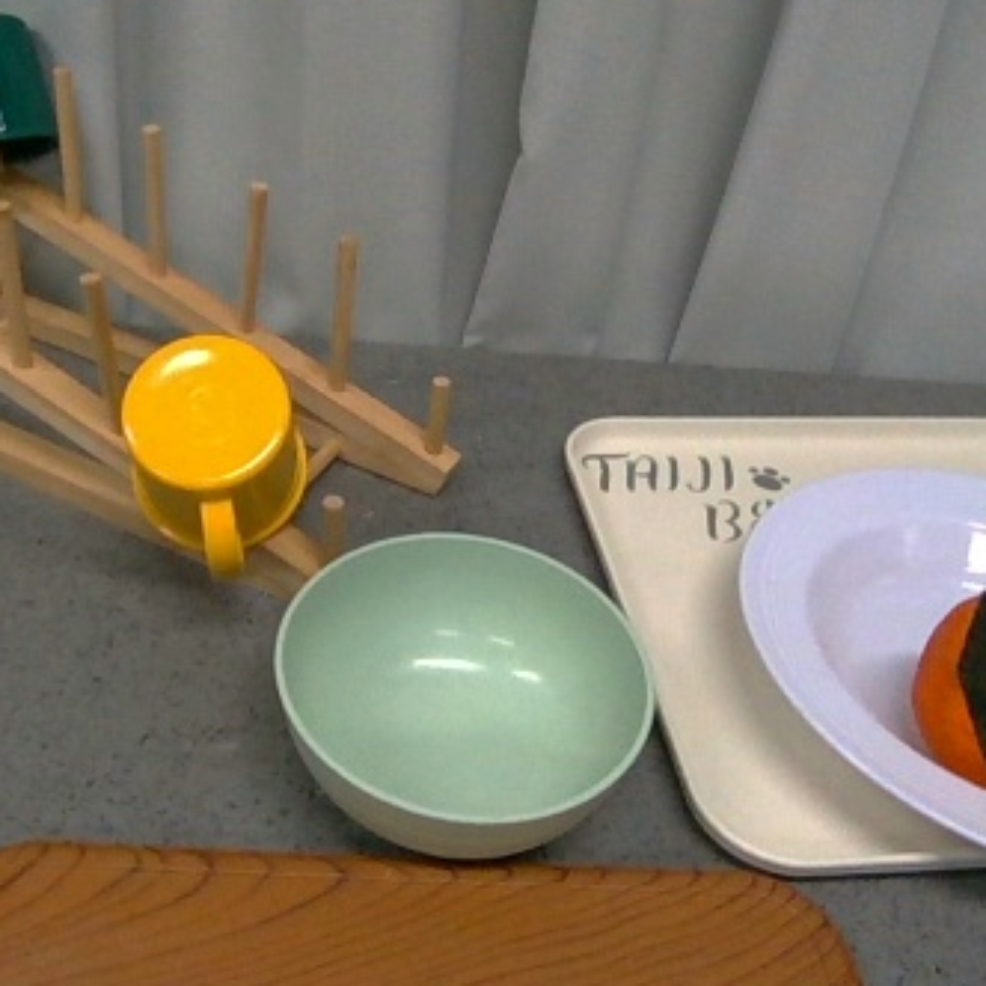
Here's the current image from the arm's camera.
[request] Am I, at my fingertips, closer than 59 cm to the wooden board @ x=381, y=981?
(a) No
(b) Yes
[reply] (b) Yes
